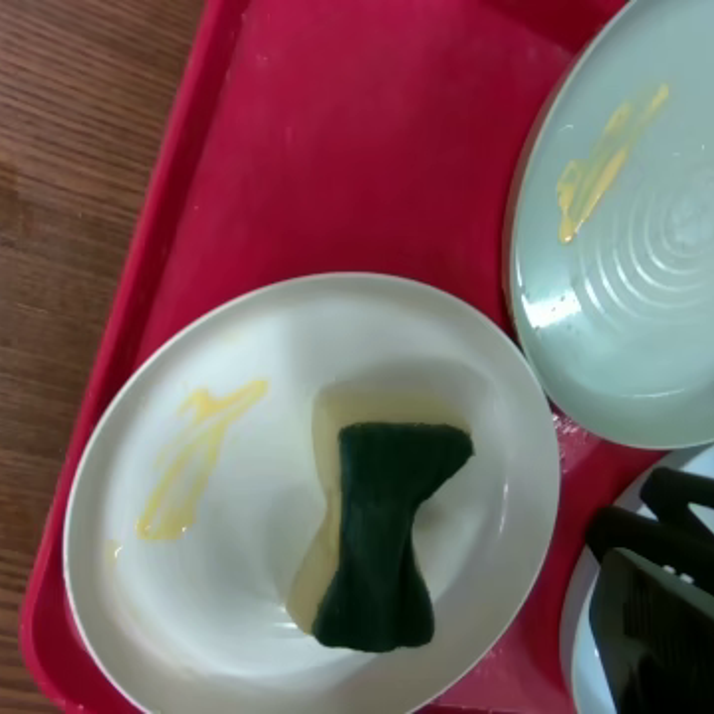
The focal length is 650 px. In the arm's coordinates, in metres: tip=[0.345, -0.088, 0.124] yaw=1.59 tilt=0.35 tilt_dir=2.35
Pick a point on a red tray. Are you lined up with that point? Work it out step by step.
Red tray: at (357, 106)
Going straight down, the gripper lands at: (170, 375)
Error right in the image ≈ 0.065 m
Error up in the image ≈ 0.092 m
Image right, in the arm's axes = (cos(yaw), sin(yaw)) = (cos(1.59), sin(1.59)) = (-0.019, 1.000)
Image up, in the arm's axes = (-sin(yaw), cos(yaw)) = (-1.000, -0.019)
Move = error right * image right + error up * image up = 0.065 * (-0.019, 1.000) + 0.092 * (-1.000, -0.019) = (-0.093, 0.063) m
Goal = tip + move = (0.345, -0.088) + (-0.093, 0.063) = (0.252, -0.025) m
Distance to move = sqrt((-0.093)^2 + 0.063^2) = 0.112 m
Lined up (within 0.02 m)? 0.112 >= 0.02, so no
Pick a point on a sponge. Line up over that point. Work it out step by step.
Sponge: at (393, 439)
Going straight down, the gripper lands at: (170, 375)
Error right in the image ≈ 0.073 m
Error up in the image ≈ -0.020 m
Image right, in the arm's axes = (cos(yaw), sin(yaw)) = (cos(1.59), sin(1.59)) = (-0.019, 1.000)
Image up, in the arm's axes = (-sin(yaw), cos(yaw)) = (-1.000, -0.019)
Move = error right * image right + error up * image up = 0.073 * (-0.019, 1.000) + (-0.020) * (-1.000, -0.019) = (0.019, 0.073) m
Goal = tip + move = (0.345, -0.088) + (0.019, 0.073) = (0.364, -0.015) m
Distance to move = sqrt(0.019^2 + 0.073^2) = 0.075 m
Already lined up (within 0.02 m)? 0.075 >= 0.02, so no
